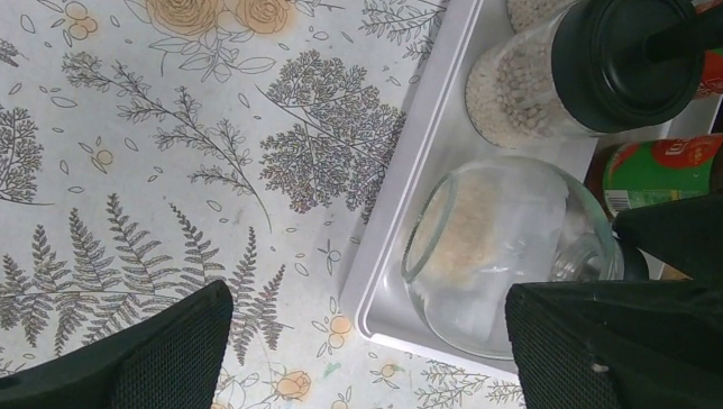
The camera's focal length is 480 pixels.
is the point at <67, 397> behind the point at <541, 150> depth-wise
[A] Yes
[B] No

B

Guess how far the point at <348, 32> is from the lens.
[A] 0.15 meters
[B] 0.28 meters

B

Can you tell how far the point at <249, 267> is from the camera?
[A] 0.27 meters
[B] 0.55 meters
[C] 0.07 meters
[D] 0.13 meters

A

Work out how far the point at <607, 317> is from the camera's viewpoint.
[A] 0.07 meters
[B] 0.12 meters
[C] 0.04 meters

B

Distance between the point at <541, 150> and the point at <249, 267> please
[A] 0.33 meters
[B] 0.20 meters
[C] 0.56 meters

B

